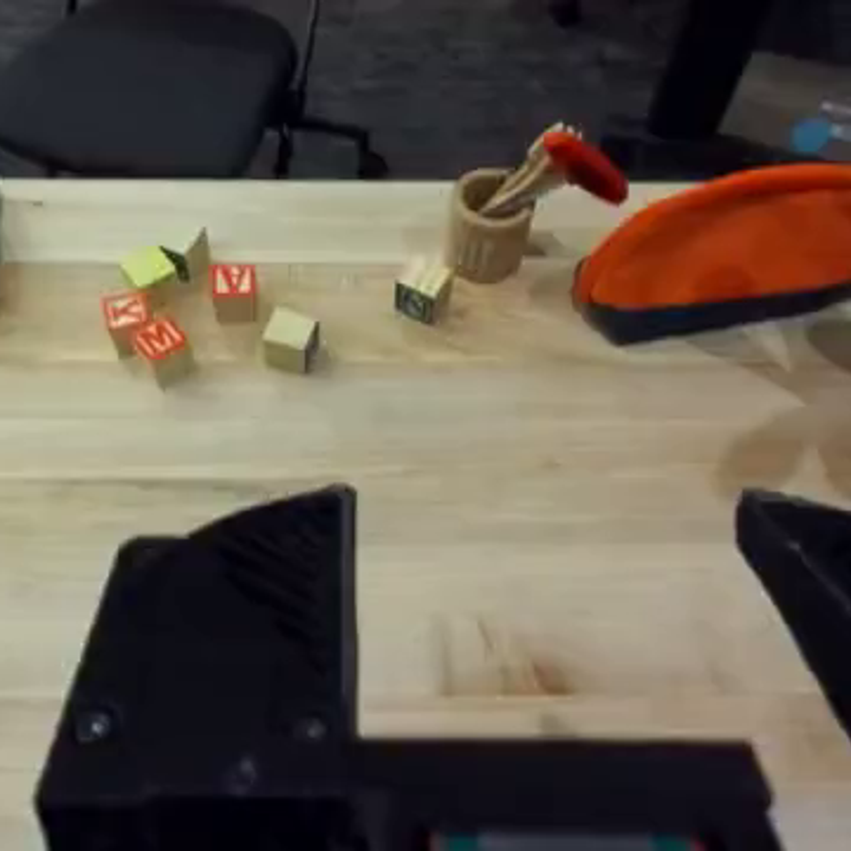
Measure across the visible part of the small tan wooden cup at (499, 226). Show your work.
Physical size ≈ 5.4 cm
Edge pixels: (450, 221), (528, 229)
Size in pixels = √((528 - 450)² + (229 - 221)²) = 78 px
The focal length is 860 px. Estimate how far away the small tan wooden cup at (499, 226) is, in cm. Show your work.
Distance = focal length · physical size / size in pixels = 860 · 5.4 / 78 = 59.5 cm
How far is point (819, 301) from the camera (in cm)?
61.6
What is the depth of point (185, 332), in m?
0.61
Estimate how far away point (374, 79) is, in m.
2.13
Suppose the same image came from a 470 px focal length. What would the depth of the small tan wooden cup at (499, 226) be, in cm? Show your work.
Distance = focal length · physical size / size in pixels = 470 · 5.4 / 78 = 32.5 cm
